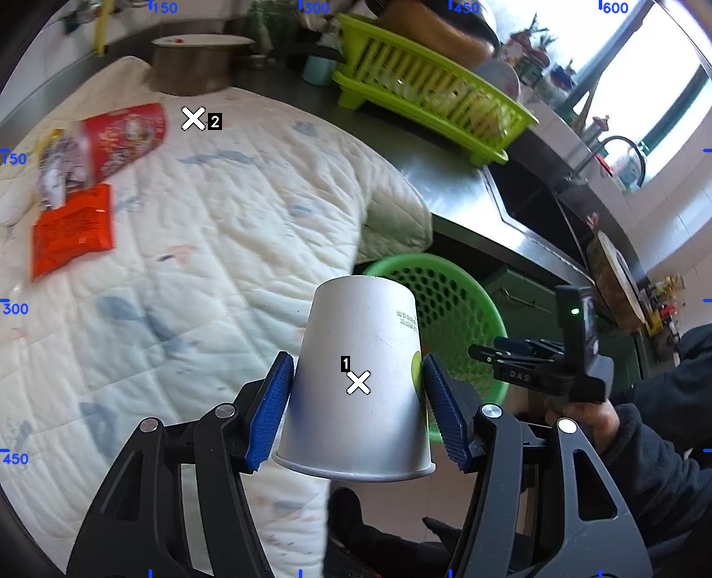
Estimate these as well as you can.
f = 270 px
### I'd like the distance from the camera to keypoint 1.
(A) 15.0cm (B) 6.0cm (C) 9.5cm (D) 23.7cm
C

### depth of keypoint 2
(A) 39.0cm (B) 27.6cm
B

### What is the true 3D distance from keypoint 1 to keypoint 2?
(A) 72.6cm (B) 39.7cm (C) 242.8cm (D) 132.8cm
B

